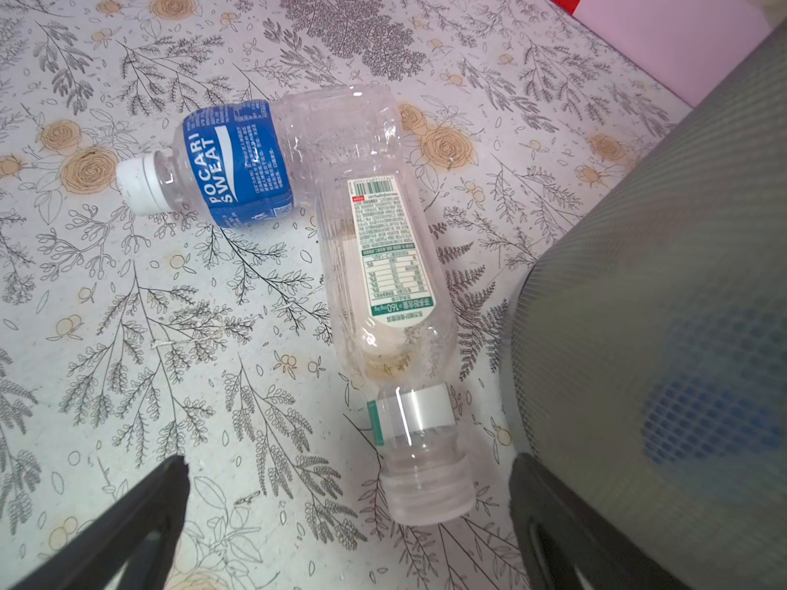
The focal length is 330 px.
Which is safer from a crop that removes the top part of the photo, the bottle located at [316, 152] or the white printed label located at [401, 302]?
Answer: the white printed label
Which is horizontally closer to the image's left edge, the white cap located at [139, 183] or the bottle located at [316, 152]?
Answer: the white cap
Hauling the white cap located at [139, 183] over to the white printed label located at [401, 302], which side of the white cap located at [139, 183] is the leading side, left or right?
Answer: right
